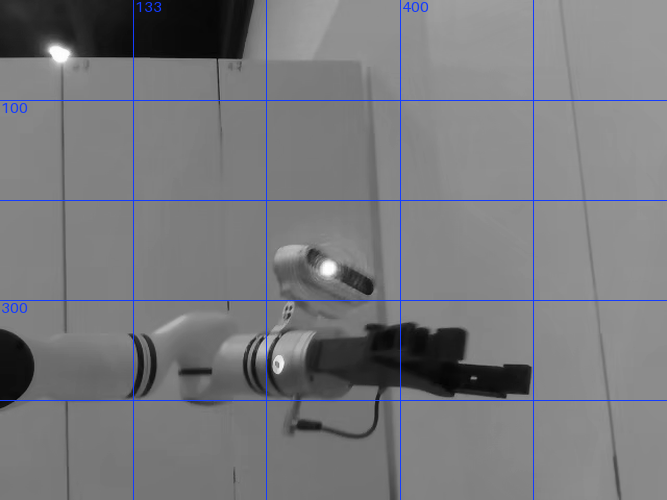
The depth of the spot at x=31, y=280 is 1.31 m.
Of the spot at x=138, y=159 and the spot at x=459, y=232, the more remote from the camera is the spot at x=138, y=159.
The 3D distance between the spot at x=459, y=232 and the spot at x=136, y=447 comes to 0.79 m.
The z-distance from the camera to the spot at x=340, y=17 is 1.67 m.
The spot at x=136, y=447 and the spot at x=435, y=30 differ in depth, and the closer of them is the spot at x=435, y=30.
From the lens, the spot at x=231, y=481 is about 1.29 m away.
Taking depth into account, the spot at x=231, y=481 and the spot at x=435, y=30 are 0.95 m apart.
